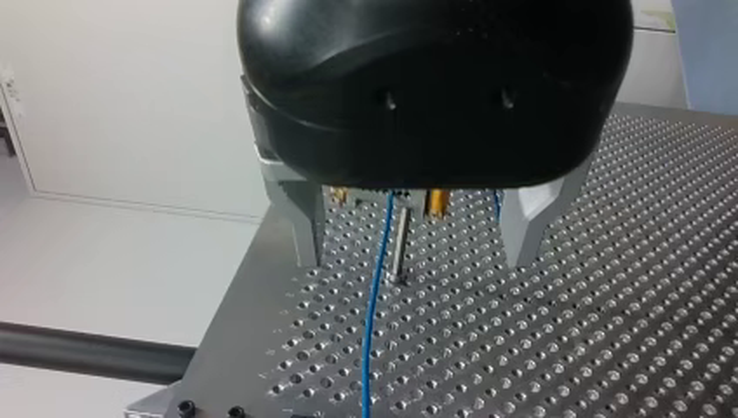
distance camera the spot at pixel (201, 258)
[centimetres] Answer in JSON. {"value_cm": 156}
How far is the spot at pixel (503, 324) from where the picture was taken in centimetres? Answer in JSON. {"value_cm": 42}
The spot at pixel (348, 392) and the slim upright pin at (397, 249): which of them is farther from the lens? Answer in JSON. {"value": "slim upright pin at (397, 249)"}
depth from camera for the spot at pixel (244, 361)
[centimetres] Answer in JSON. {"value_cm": 36}
